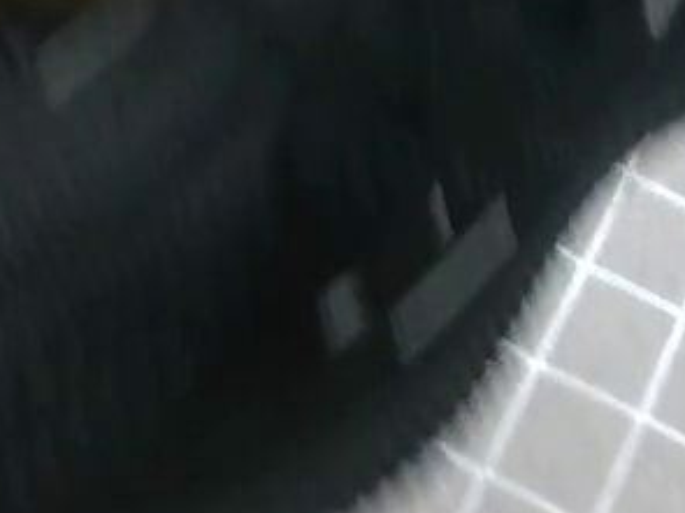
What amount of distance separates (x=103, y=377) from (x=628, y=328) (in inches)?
13.29

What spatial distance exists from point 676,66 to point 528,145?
2.6 cm

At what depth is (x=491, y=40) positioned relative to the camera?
0.210 m

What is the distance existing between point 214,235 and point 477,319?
0.044 meters

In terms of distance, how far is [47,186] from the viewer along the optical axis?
0.642 feet

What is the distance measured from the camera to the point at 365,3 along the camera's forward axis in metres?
0.209

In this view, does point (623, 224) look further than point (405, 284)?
Yes

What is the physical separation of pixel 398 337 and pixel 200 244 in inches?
1.34

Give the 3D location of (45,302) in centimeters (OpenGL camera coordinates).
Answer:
(-4.1, -0.6, -19.2)

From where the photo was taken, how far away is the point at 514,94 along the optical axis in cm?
21.3

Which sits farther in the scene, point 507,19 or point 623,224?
point 623,224

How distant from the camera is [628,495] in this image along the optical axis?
466 mm

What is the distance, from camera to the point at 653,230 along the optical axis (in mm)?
531

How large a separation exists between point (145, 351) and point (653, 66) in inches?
3.48

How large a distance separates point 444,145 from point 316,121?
0.066ft

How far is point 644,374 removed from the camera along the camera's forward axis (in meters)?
0.494

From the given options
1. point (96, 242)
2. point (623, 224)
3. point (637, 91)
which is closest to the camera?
point (96, 242)

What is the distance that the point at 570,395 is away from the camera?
0.484m

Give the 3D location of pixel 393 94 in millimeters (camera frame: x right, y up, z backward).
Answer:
(7, 24, -209)

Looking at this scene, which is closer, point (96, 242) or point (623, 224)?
point (96, 242)

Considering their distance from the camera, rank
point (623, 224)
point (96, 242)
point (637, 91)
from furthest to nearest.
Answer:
point (623, 224)
point (637, 91)
point (96, 242)

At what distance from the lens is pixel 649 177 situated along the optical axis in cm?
54.5

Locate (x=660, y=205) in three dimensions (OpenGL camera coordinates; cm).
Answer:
(12.0, 1.9, -53.9)
